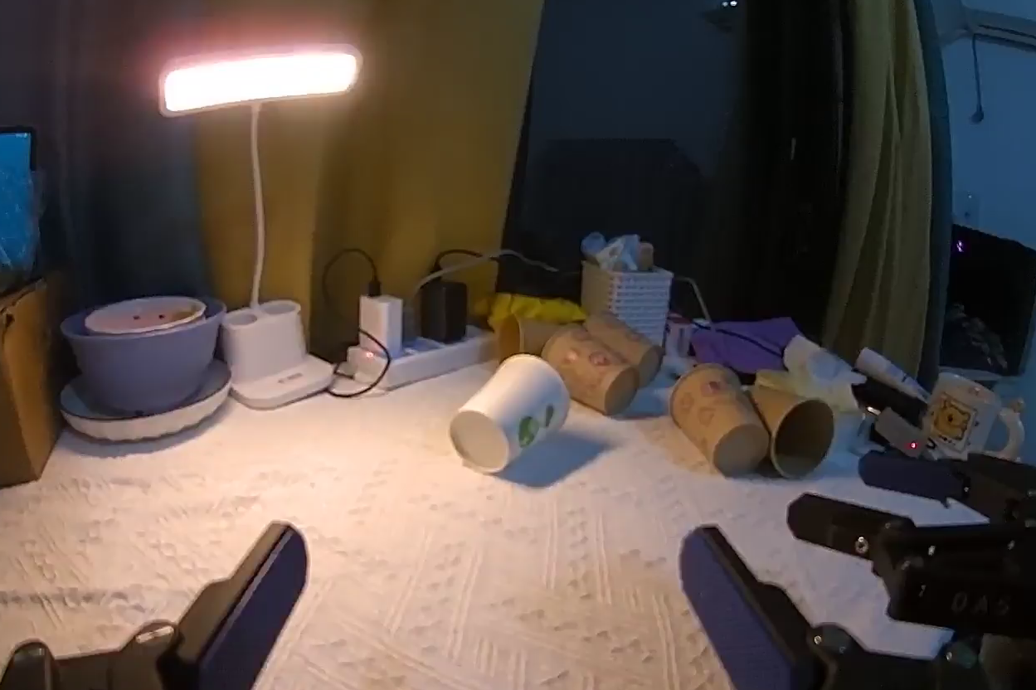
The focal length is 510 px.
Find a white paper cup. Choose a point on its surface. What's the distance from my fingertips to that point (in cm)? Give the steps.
Where the fingertips would meet: at (488, 529), depth ≈ 13.1 cm
White paper cup: at (522, 403), depth ≈ 38.0 cm
Ahead = object depth - fingertip depth = 38.0 - 13.1 = 24.9 cm
Right of the fingertips ≈ 2.5 cm
Down from the fingertips ≈ -3.0 cm
Straight-line distance = √(ahead² + right² + down²) = √(24.9² + 2.5² + (-3.0)²) = 25.2 cm
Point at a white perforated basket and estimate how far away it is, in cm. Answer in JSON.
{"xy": [638, 298], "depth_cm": 64.1}
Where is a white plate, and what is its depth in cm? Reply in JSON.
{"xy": [149, 313], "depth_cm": 43.3}
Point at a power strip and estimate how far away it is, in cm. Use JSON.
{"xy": [425, 358], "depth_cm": 55.2}
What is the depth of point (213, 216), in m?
0.433
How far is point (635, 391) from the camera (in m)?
0.506
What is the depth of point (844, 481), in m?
0.383
